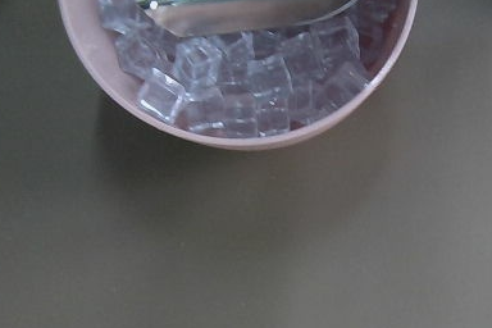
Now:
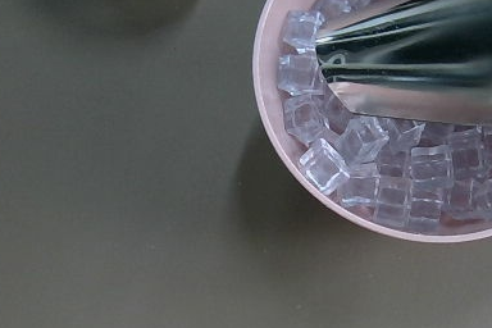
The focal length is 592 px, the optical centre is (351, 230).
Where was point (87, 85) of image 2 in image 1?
out of view
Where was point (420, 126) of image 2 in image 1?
[248, 37]
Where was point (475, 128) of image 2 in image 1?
[305, 32]
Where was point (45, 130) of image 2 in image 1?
out of view
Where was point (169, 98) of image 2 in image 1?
[16, 65]
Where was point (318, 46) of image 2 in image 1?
out of view
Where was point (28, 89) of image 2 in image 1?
out of view
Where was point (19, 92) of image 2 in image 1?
out of view
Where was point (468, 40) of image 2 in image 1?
out of view
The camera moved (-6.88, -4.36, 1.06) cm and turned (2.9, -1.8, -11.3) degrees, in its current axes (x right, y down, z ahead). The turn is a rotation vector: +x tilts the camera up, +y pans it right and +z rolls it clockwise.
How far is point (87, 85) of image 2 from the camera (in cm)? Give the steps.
Same point in image 1: out of view, so can't triangulate
Estimated depth ≈ 41.4 cm
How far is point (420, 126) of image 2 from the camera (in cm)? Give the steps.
Same point in image 1: (248, 37)
Lens distortion: small
Corrected for the turn = (248, 37) rotated by (-2.9, 1.8, 11.3) degrees = (304, 56)
Disparity in x = 304 - 420 = -116 px
Pixels from centre = 304 - 351 = -47 px
Depth = (focal length · move right - pixels from centre · move ahead) / disparity = (592 · (-6.88) - (-47) · 1.06) / (-116) = (-4072.96 - (-49.82)) / (-116) = -4023.14 / (-116) = 34.7 cm
